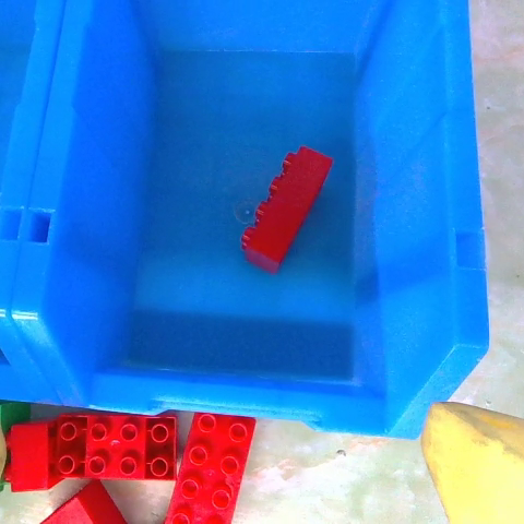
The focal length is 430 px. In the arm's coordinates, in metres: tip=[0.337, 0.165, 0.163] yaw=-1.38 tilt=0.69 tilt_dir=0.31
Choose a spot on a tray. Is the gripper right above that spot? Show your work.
Tray: pixel (32, 273)
Where the gripper would land: (233, 400)
Offset right in the picture ≈ -0.064 m
Offset up in the picture ≈ 0.045 m
Picture right, in the arm's axes = (cos(yaw), sin(yaw)) = (cos(-1.38), sin(-1.38)) = (0.190, -0.982)
Picture up, in the arm's axes = (-sin(yaw), cos(yaw)) = (0.982, 0.190)
Move = offset right × picture right + offset up × picture up = -0.064 × (0.190, -0.982) + 0.045 × (0.982, 0.190) = (0.032, 0.071) m
Goal = tip + move = (0.337, 0.165) + (0.032, 0.071) = (0.369, 0.236) m
Distance to move = √(0.032² + 0.071²) = 0.078 m
Lined up (within 0.02 m)? 0.078 ≥ 0.02, so no
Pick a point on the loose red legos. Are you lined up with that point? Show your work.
Loose red legos: pixel (97, 448)
Where the gripper would land: (233, 400)
Offset right in the picture ≈ -0.072 m
Offset up in the picture ≈ -0.026 m
Picture right, in the arm's axes = (cos(yaw), sin(yaw)) = (cos(-1.38), sin(-1.38)) = (0.190, -0.982)
Picture up, in the arm's axes = (-sin(yaw), cos(yaw)) = (0.982, 0.190)
Move = offset right × picture right + offset up × picture up = -0.072 × (0.190, -0.982) + (-0.026) × (0.982, 0.190) = (-0.039, 0.066) m
Goal = tip + move = (0.337, 0.165) + (-0.039, 0.066) = (0.298, 0.231) m
Distance to move = √((-0.039)² + 0.066²) = 0.077 m
Lined up (within 0.02 m)? 0.077 ≥ 0.02, so no
